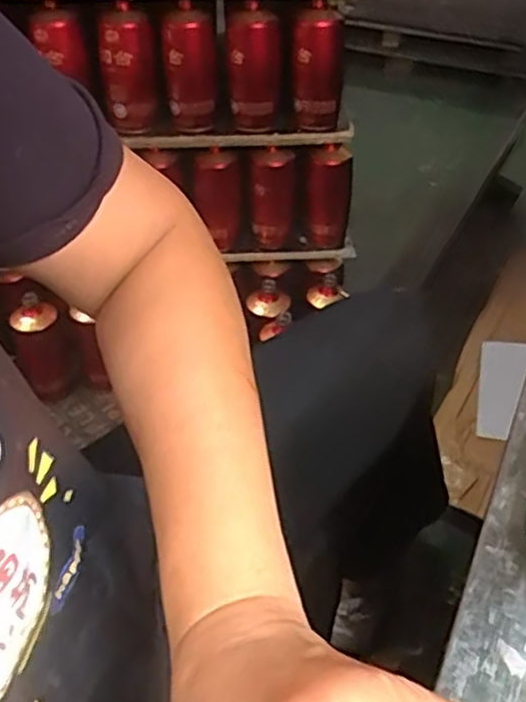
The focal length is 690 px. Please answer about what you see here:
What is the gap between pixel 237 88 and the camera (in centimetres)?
105.0

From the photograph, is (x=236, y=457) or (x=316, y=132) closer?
(x=236, y=457)

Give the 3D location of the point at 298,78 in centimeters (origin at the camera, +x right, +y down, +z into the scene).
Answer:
(5.6, -42.4, 104.4)

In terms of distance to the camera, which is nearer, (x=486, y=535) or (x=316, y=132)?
(x=486, y=535)

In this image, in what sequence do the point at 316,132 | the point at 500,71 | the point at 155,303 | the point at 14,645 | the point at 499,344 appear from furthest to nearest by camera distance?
the point at 500,71 > the point at 499,344 > the point at 316,132 > the point at 155,303 > the point at 14,645

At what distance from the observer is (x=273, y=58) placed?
40.49 inches

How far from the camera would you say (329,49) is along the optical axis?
102.6 centimetres

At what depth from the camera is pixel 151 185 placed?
1.212 ft

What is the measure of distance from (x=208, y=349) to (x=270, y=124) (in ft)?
2.706

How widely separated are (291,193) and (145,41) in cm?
33.8

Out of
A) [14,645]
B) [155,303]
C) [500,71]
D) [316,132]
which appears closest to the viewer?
[14,645]

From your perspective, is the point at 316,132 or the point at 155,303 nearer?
the point at 155,303

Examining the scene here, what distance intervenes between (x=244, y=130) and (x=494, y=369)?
1.989 feet

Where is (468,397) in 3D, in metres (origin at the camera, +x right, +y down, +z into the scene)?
(0.366, 0.082, 1.233)

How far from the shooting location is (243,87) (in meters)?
1.048

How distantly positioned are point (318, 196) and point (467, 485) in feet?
1.767

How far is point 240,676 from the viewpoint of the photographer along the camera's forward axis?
22.7 centimetres

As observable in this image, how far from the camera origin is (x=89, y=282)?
35.4 centimetres

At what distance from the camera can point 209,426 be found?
1.024 ft

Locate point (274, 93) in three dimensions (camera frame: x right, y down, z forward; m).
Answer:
(0.018, -0.404, 1.055)

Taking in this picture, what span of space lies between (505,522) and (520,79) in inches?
101.02

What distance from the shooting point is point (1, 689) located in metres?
0.269

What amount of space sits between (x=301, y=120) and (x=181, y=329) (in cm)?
82.8
